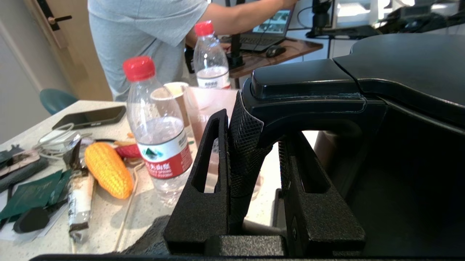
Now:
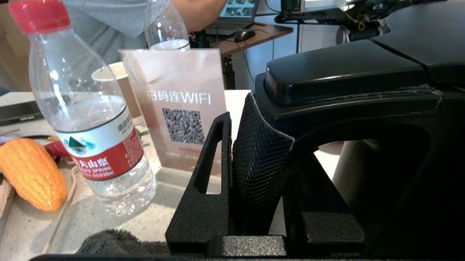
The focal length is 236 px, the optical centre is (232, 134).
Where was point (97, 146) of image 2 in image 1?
[164, 155]
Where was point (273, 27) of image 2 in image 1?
[304, 43]
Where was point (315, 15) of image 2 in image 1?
[346, 32]
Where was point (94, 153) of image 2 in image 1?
[162, 159]
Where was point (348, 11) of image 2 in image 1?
[380, 28]
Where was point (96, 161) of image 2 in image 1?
[162, 165]
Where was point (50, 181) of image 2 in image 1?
[122, 177]
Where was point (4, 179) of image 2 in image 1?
[89, 172]
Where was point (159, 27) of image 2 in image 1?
[205, 57]
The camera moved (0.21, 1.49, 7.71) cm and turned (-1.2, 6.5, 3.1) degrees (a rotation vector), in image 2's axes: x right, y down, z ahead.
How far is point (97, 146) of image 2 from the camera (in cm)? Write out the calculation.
In image 1: (164, 155)
Lens distortion: small
Corrected for the turn = (164, 155) rotated by (1.2, -6.5, -3.1) degrees = (135, 155)
Shift in x = 135 - 97 = 38 px
Pixels from centre = 135 - 232 = -97 px
Depth = (focal length * move right - pixels from centre * move ahead) / shift = (236 * 0.21 - (-97) * 7.71) / 38 = (49.56 - (-747.87)) / 38 = 797.43 / 38 = 21.0 cm
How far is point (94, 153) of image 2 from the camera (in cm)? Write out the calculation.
In image 1: (162, 159)
Lens distortion: small
Corrected for the turn = (162, 159) rotated by (1.2, -6.5, -3.1) degrees = (133, 160)
Shift in x = 133 - 94 = 39 px
Pixels from centre = 133 - 232 = -99 px
Depth = (focal length * move right - pixels from centre * move ahead) / shift = (236 * 0.21 - (-99) * 7.71) / 39 = (49.56 - (-763.29)) / 39 = 812.85 / 39 = 20.8 cm
